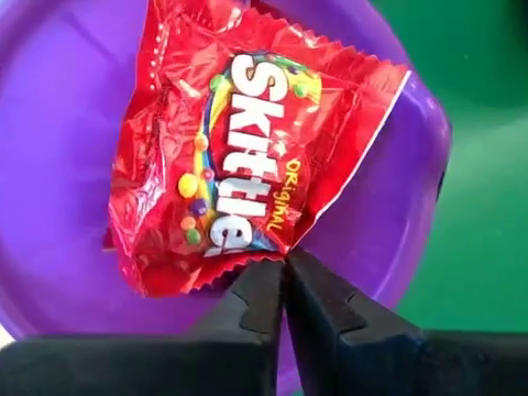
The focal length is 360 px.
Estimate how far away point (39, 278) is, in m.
0.134
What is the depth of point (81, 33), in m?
0.132
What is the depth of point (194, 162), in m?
0.090
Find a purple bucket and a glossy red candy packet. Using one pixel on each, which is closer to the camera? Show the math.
Purple bucket: at (14, 229), depth ≈ 13.3 cm
Glossy red candy packet: at (264, 100), depth ≈ 9.0 cm
Comparison: 9.0 < 13.3
Closer to the camera: glossy red candy packet
